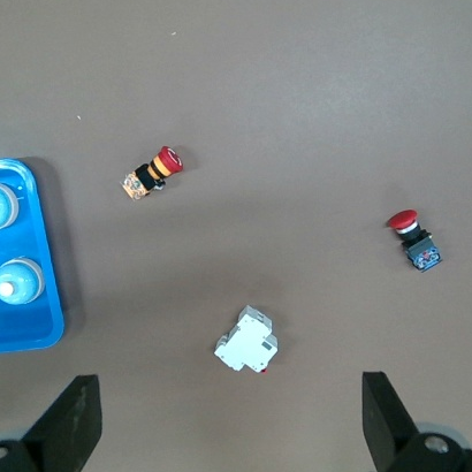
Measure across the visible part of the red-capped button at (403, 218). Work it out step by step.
Real span ≈ 3.8 cm
Edge pixels: (389, 226), (416, 213)
Span in pixels = √((416 − 389)² + (226 − 213)²) = 30 px
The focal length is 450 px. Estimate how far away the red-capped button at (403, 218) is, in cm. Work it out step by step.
Distance = focal length × real span ÷ span in pixels = 450 × 3.8 ÷ 30 = 57.0 cm
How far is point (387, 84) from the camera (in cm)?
57.1
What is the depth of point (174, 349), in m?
0.642
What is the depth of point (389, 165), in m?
0.589
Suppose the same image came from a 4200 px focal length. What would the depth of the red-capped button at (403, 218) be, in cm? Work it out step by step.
Distance = focal length × real span ÷ span in pixels = 4200 × 3.8 ÷ 30 = 532.0 cm
